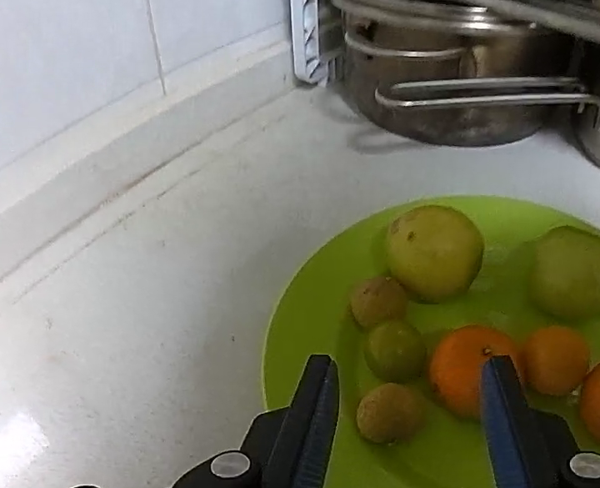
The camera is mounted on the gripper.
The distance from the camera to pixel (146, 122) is 36.6 cm.
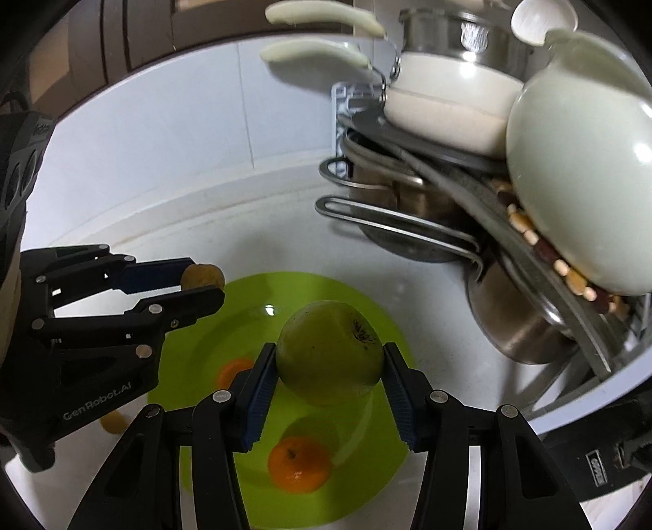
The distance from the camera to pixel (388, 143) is 20.1 cm.
